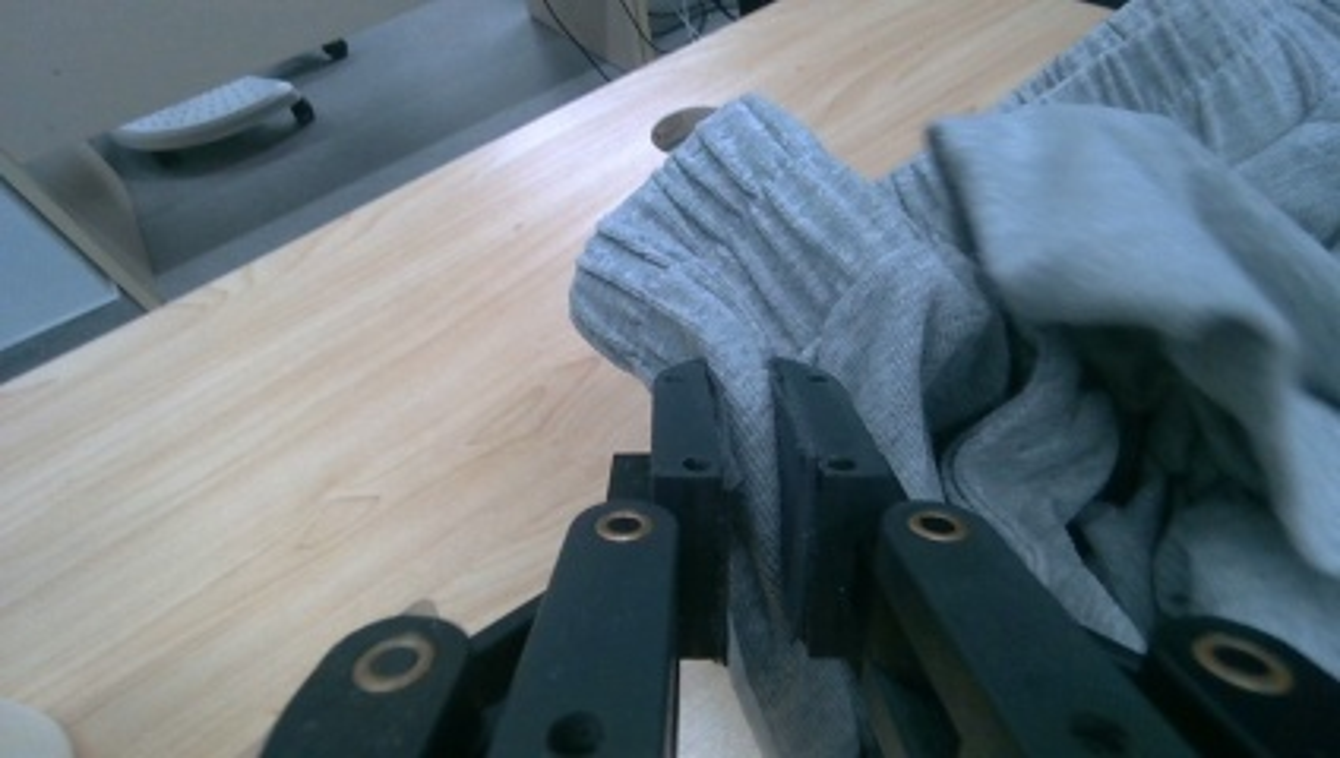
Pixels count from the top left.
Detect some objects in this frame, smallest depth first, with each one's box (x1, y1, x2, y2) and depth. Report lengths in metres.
- white object: [0, 183, 117, 351]; 1.175 m
- white object: [111, 76, 313, 152]; 1.584 m

